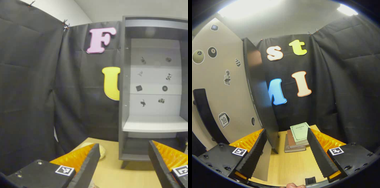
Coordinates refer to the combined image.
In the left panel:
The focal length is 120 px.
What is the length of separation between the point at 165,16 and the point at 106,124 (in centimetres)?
99.7

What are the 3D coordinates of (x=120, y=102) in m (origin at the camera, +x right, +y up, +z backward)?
(0.116, -0.043, -0.492)

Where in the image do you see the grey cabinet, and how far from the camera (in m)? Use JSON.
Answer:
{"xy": [123, 99], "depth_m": 0.505}

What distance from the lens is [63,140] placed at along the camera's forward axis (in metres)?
1.15

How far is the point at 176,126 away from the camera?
1.432ft

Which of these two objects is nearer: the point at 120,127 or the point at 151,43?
the point at 120,127

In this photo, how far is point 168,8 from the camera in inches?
57.39

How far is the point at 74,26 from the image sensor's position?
1193mm

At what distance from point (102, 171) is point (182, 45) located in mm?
1081

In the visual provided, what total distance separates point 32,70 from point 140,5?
2.68 meters

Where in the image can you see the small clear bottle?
(91,187)

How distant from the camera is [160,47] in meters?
0.66

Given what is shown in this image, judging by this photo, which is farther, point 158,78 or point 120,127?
point 158,78

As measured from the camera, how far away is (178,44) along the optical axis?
0.59 metres

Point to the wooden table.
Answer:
(128, 185)

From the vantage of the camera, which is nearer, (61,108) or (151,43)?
(151,43)

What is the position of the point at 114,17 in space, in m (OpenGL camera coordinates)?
(0.395, 2.300, -2.381)

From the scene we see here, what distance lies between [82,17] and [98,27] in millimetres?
1714

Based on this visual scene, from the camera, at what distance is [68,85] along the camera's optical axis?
1107 millimetres

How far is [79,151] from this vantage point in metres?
0.13
